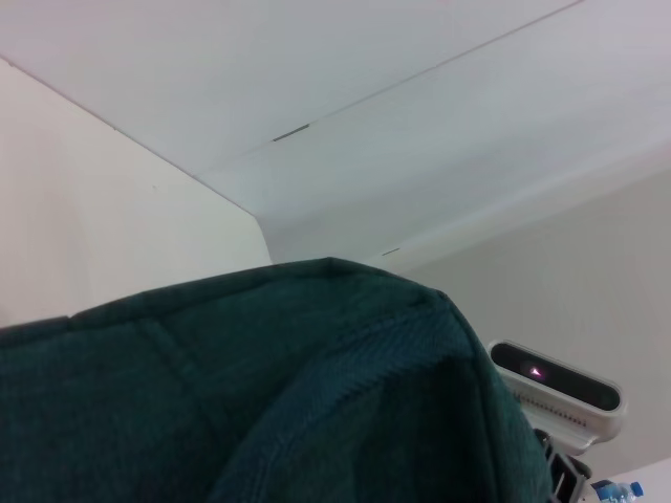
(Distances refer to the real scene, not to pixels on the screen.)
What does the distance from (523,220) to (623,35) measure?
810mm

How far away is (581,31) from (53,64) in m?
0.497

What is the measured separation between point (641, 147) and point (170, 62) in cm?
91.2

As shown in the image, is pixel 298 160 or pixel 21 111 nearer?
pixel 21 111

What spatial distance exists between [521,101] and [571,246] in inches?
32.21

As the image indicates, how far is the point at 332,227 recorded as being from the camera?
1.080 metres

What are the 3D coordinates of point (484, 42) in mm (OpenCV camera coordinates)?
(149, -204, 617)

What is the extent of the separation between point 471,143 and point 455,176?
0.421 ft

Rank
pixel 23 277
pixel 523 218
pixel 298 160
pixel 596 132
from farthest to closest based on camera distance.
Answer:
pixel 523 218 > pixel 596 132 > pixel 298 160 > pixel 23 277

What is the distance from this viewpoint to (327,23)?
0.519 m

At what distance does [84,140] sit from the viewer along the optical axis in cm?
52.8

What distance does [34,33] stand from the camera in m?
0.439

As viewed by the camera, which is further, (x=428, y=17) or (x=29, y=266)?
(x=428, y=17)

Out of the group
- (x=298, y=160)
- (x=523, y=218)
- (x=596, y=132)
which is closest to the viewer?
(x=298, y=160)

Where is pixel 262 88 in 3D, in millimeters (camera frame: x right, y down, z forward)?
(-61, -153, 590)

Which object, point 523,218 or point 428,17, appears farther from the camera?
point 523,218

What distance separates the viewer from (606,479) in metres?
1.458

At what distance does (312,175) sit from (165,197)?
0.241m

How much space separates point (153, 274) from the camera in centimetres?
55.6

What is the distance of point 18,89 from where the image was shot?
0.461 meters

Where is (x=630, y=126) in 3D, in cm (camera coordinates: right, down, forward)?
(46.3, -19.7, 99.1)

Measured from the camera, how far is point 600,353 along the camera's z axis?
1481 mm

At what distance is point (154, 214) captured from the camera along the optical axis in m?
0.608
